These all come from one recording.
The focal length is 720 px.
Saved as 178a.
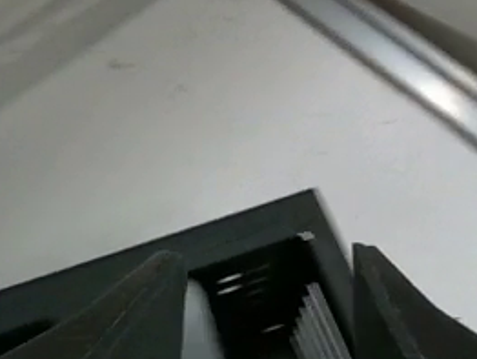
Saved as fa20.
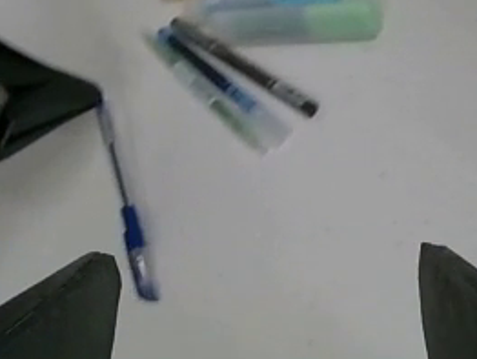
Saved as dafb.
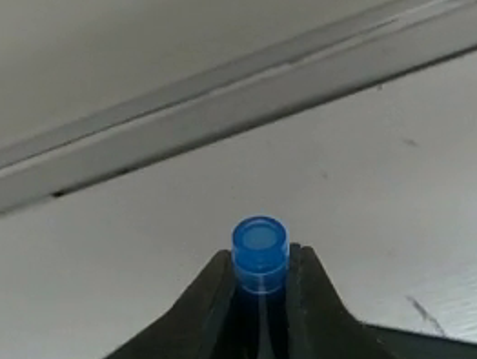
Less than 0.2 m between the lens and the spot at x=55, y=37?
No
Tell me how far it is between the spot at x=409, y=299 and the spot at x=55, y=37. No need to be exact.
0.21 m
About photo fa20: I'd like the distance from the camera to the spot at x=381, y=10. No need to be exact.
0.43 m
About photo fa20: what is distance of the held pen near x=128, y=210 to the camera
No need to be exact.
0.49 m
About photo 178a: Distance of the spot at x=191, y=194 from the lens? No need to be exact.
0.41 m
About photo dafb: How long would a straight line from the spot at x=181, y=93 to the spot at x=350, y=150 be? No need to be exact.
0.11 m
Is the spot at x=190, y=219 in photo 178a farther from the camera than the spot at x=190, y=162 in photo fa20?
No
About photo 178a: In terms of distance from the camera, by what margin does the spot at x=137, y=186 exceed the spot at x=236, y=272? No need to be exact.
0.15 m
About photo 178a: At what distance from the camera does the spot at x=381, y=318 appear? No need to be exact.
0.10 m
